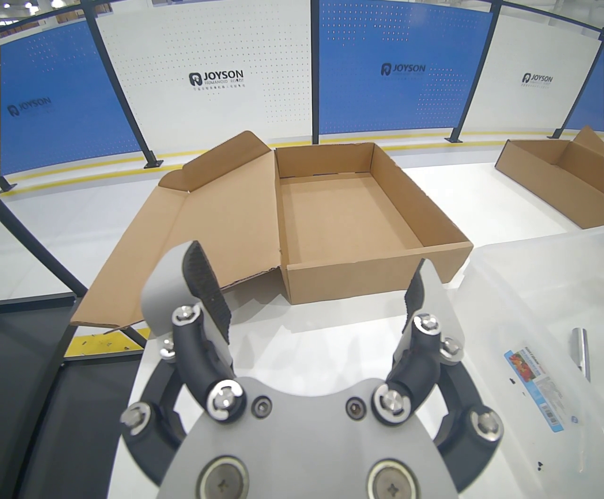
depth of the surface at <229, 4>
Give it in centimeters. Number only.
117.2
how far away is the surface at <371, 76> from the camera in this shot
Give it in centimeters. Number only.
158.5
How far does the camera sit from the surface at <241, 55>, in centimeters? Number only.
135.5
